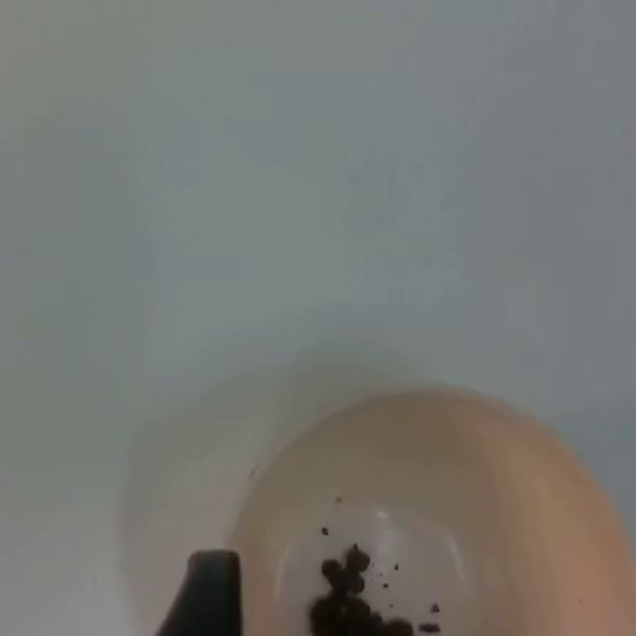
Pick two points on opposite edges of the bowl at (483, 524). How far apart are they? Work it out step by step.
Actual size: about 13.8 cm
Edges: (229, 545), (627, 545)
Size in the image = 627 - 229 = 398 px
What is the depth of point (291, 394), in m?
0.362
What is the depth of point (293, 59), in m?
0.388
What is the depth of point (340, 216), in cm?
37.9
